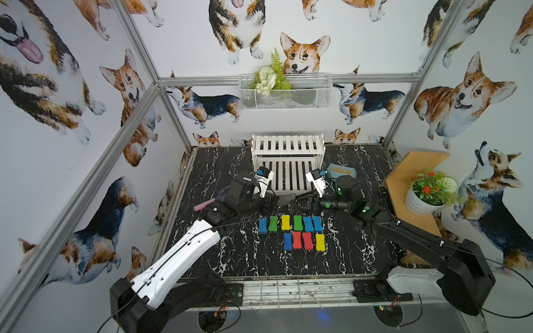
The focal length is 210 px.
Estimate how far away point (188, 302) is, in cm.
54.4
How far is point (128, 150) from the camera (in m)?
0.759
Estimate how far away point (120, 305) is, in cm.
41.8
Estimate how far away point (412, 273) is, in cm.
58.2
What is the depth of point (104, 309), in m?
0.414
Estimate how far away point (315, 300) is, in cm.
74.2
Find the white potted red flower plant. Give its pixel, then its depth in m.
(426, 195), 0.777 m
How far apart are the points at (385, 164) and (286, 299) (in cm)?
85.1
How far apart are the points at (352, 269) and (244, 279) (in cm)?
42.2
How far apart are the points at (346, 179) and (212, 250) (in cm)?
61.9
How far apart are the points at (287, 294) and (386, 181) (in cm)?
66.6
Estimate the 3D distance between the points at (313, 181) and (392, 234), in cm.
26.4
